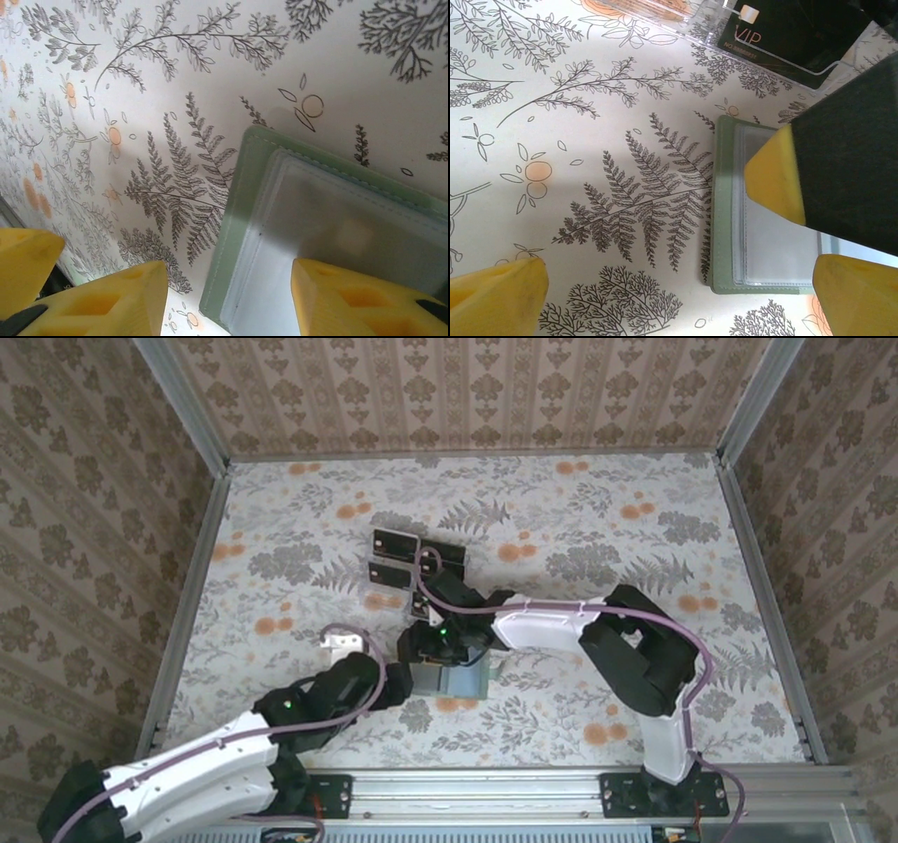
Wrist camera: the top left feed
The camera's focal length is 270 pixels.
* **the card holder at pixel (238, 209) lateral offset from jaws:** right: 4 millimetres
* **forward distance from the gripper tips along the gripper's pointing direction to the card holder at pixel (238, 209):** 29 millimetres
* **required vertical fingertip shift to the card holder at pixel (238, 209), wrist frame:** up: 5 millimetres
